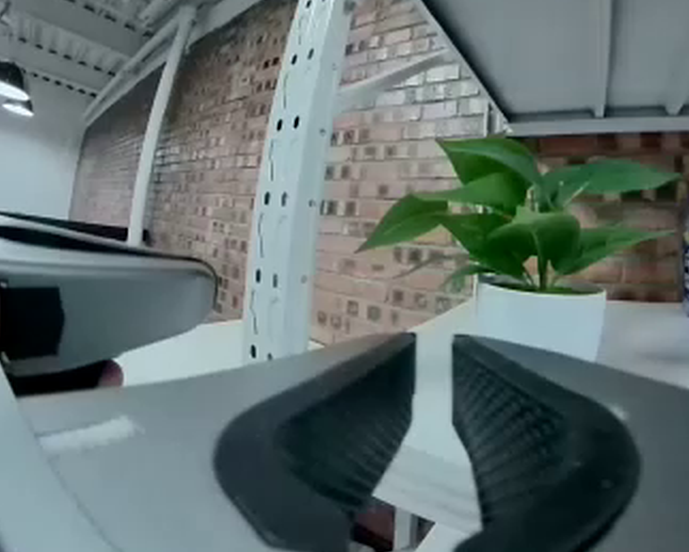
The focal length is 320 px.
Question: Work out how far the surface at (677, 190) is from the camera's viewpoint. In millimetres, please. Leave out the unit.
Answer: 433

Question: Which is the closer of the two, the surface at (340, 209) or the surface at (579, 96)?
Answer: surface at (579, 96)

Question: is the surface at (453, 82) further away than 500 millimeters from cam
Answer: Yes

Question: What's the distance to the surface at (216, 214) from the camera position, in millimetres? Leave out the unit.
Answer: 1572

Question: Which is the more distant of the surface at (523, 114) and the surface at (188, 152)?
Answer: surface at (188, 152)

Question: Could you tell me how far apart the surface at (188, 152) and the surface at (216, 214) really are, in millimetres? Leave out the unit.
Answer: 579

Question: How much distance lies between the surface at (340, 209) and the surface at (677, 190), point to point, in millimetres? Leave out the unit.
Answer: 934

